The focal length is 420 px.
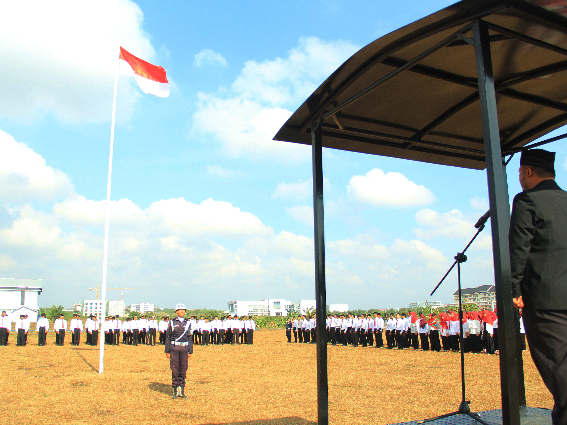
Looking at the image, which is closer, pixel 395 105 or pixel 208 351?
pixel 395 105

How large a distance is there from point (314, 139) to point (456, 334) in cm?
1641

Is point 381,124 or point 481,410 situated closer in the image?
point 381,124

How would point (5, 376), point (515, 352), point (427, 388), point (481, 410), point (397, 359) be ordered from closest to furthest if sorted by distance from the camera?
1. point (515, 352)
2. point (481, 410)
3. point (427, 388)
4. point (5, 376)
5. point (397, 359)

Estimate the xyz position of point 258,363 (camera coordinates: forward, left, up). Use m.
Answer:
(15.37, 0.93, -5.61)

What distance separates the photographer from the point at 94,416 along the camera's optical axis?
730cm

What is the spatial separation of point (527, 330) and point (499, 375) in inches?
419

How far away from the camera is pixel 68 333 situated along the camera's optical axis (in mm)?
42972

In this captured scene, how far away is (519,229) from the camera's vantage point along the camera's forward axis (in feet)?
8.65

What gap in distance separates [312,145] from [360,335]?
21.4 metres

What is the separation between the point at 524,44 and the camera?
342 centimetres

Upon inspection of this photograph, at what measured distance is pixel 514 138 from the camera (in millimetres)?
5126

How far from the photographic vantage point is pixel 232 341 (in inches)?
1096

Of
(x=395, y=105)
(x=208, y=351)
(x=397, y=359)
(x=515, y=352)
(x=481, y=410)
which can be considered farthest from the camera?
(x=208, y=351)

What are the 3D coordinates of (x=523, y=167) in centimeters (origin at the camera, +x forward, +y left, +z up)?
(301, -173, 32)

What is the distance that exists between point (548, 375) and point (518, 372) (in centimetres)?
211

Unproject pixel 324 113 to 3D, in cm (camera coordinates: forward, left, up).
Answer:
(442, -43, 105)

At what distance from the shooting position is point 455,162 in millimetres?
5706

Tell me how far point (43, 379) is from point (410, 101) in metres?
12.2

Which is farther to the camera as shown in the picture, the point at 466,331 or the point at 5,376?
the point at 466,331

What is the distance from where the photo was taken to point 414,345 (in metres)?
20.9

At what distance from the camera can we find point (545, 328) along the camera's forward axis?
2.58 meters

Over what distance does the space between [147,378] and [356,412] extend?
23.1 ft
